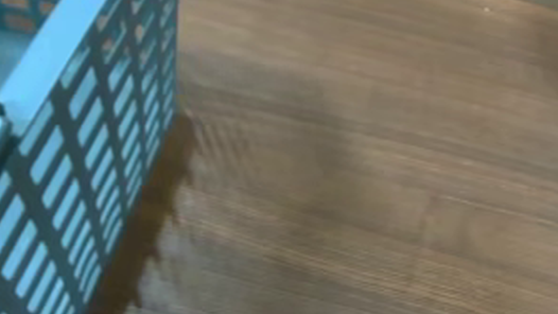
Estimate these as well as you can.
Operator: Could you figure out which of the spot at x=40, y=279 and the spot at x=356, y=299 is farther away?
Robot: The spot at x=356, y=299.
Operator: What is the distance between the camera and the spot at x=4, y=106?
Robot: 8.2 in.
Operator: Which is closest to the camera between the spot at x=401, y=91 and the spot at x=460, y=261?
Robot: The spot at x=460, y=261.
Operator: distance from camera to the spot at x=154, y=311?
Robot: 17.8 in.
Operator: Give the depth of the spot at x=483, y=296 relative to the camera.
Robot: 18.4 in.
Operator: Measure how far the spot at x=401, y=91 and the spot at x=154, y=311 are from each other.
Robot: 11.8 in.
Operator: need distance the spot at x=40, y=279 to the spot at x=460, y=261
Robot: 12.5 in.
